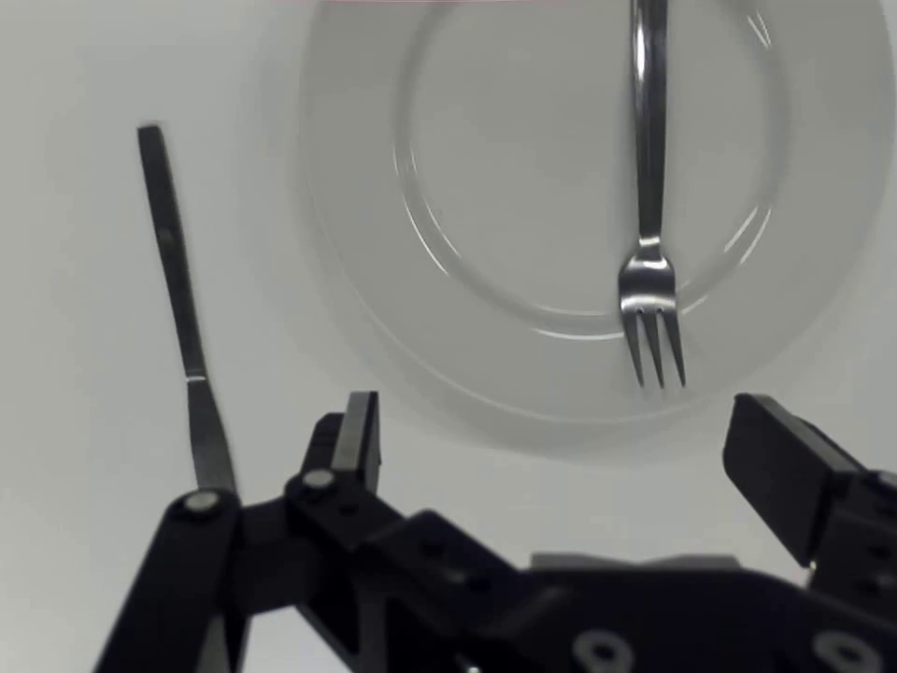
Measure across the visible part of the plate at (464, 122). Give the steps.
Actual size: about 26.5 cm
Opposite edges: (314, 211), (875, 211)
Apparent size = 875 - 314 = 561 px
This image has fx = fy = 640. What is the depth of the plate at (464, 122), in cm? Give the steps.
Distance = focal length * actual size / apparent size = 640 * 26.5 / 561 = 30.2 cm
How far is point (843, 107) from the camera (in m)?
0.302
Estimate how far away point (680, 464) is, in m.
0.310
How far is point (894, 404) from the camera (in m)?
0.317
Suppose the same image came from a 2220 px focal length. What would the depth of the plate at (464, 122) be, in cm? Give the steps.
Distance = focal length * actual size / apparent size = 2220 * 26.5 / 561 = 104.9 cm
